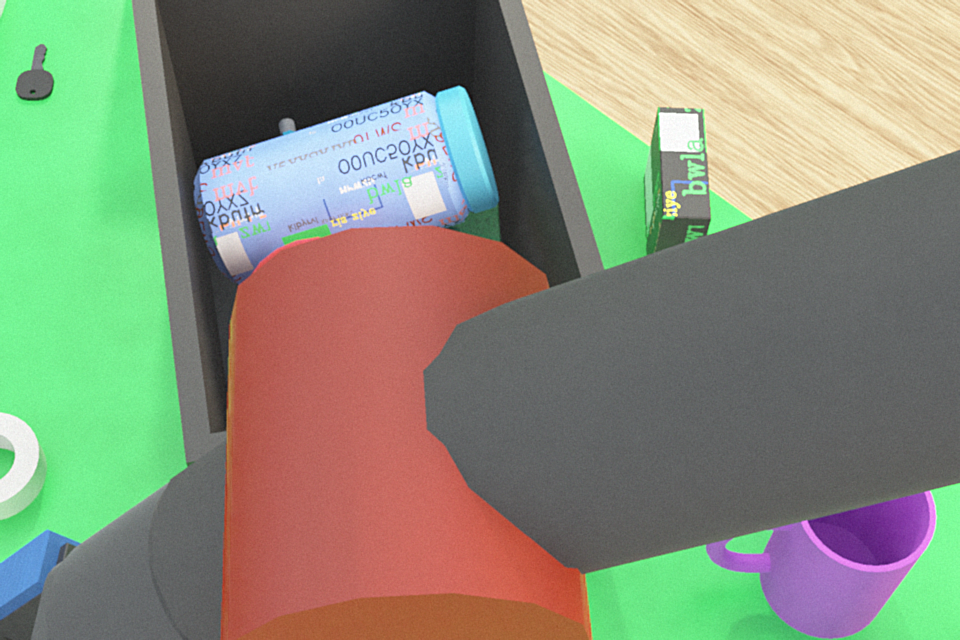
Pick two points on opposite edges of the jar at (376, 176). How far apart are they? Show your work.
Actual span ~ 14.6 cm
Edge pixels: (202, 229), (484, 144)
Span in the image = sqrt((484 - 202)**2 + (229 - 144)**2) = 295 px
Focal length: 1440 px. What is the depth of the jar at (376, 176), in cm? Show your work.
Distance from the camera = focal length * actual span / span in the image = 1440 * 14.6 / 295 = 71.3 cm
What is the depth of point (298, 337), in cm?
38.6
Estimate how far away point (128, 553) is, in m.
0.44
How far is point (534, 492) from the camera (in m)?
0.35
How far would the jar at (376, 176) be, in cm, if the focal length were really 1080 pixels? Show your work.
Distance from the camera = focal length * actual span / span in the image = 1080 * 14.6 / 295 = 53.5 cm
